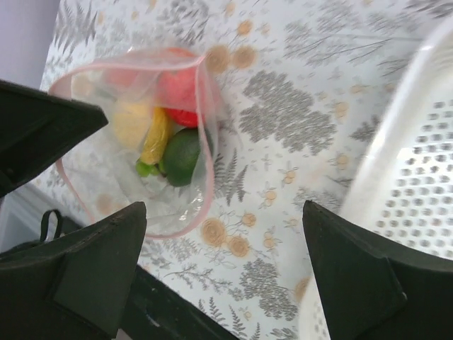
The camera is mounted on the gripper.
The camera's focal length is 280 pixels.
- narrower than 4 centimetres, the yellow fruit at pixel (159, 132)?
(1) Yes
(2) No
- 1
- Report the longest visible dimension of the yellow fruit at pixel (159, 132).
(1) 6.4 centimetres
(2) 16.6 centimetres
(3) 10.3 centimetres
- 1
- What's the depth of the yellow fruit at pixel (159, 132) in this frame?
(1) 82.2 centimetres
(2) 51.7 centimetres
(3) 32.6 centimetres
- 3
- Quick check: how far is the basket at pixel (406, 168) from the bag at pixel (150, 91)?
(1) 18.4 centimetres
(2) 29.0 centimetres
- 2
